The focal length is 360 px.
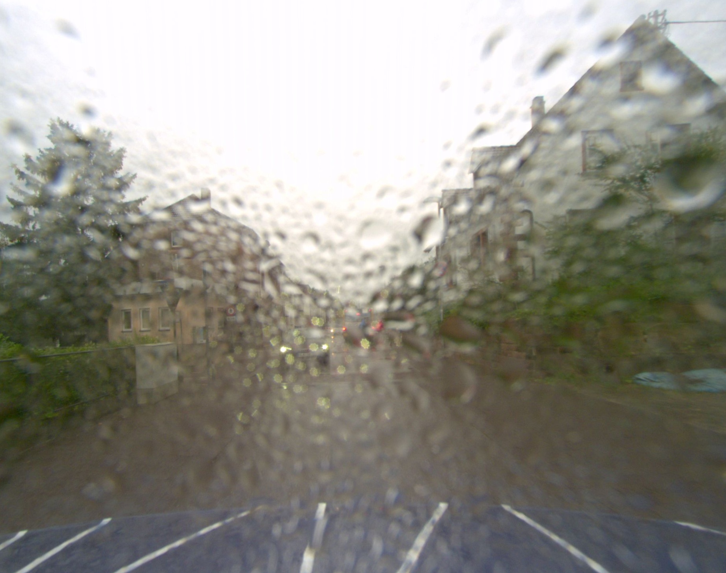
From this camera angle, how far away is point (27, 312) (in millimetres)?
19484

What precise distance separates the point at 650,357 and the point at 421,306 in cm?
1517

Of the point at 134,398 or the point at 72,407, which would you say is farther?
the point at 134,398

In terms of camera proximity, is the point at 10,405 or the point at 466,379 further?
the point at 466,379

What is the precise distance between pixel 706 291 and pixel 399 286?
51.2 feet

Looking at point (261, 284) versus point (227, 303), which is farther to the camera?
point (261, 284)

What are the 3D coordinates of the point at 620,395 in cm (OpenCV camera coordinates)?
(490, 214, 736)

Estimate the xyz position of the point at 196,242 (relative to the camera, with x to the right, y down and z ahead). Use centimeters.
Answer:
(-1252, -323, 2588)

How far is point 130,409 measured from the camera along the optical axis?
6.06 meters

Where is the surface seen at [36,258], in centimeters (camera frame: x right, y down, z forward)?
(-1977, -176, 1981)

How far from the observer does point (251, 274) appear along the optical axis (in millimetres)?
25949

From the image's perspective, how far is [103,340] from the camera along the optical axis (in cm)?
2406

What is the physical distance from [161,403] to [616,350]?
31.1ft

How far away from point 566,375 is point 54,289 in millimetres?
25414

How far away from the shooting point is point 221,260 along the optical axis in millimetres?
25892

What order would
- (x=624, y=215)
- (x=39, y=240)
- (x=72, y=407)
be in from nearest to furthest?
(x=72, y=407) < (x=624, y=215) < (x=39, y=240)

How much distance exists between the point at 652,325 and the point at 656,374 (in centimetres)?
134

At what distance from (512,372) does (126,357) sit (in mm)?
8712

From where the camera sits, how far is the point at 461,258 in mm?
19354

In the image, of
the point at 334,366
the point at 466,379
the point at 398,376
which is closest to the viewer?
the point at 466,379

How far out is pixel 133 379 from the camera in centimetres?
670

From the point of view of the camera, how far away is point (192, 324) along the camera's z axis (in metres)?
20.0

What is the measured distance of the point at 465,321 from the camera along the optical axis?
40.0 feet
